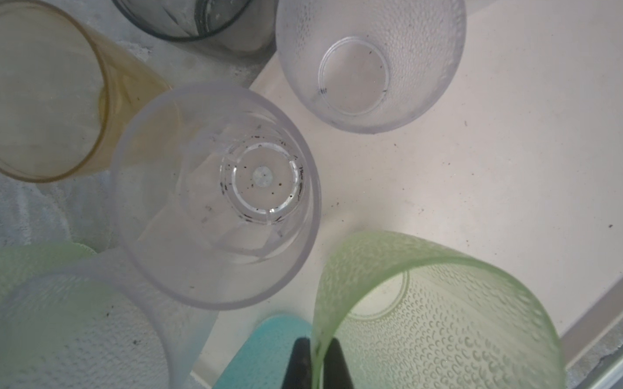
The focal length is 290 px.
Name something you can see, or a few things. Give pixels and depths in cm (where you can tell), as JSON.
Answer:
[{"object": "tray", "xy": [545, 144], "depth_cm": 18.4}, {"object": "pale green glass", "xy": [444, 348]}]

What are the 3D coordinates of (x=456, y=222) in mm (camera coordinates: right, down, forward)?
(98, 17, 196)

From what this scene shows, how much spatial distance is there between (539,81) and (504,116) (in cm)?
2.9

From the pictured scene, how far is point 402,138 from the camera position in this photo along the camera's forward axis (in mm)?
192

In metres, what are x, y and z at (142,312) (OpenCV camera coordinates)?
(-0.064, 0.042, 0.116)

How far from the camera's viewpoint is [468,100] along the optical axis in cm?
18.4

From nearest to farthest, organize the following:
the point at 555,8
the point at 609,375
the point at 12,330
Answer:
1. the point at 12,330
2. the point at 555,8
3. the point at 609,375

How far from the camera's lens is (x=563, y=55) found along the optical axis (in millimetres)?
175

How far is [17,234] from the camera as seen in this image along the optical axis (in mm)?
231

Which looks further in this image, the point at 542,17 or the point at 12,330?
the point at 542,17

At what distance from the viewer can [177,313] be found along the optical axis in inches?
4.95

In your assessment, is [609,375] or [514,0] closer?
[514,0]

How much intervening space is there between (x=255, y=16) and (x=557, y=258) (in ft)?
0.76

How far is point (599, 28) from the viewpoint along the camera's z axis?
6.73 inches

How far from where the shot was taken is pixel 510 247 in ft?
0.64

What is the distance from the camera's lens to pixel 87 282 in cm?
11.7

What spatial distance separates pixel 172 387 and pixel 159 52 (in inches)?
7.37

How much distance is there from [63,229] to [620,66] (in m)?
0.39
